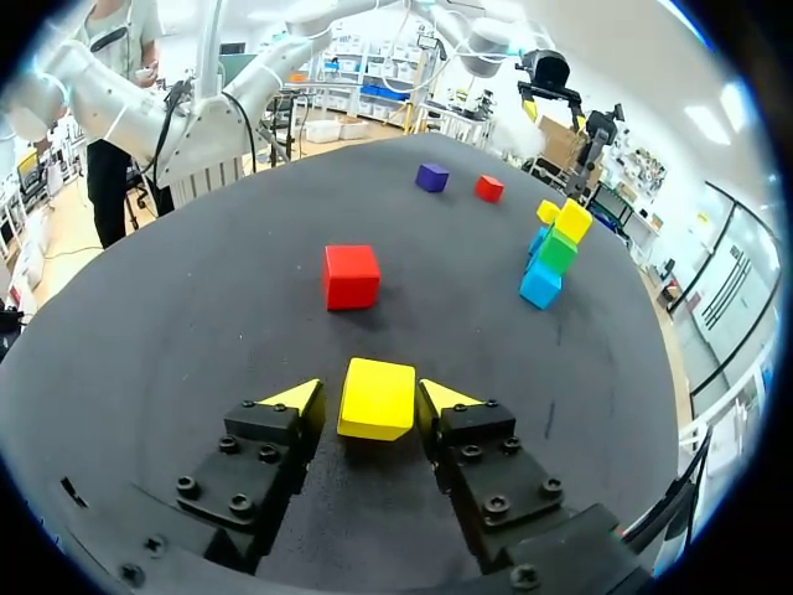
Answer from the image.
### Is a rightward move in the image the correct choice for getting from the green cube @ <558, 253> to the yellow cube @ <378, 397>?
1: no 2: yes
1: no

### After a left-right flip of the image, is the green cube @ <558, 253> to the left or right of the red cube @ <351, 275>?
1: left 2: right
1: left

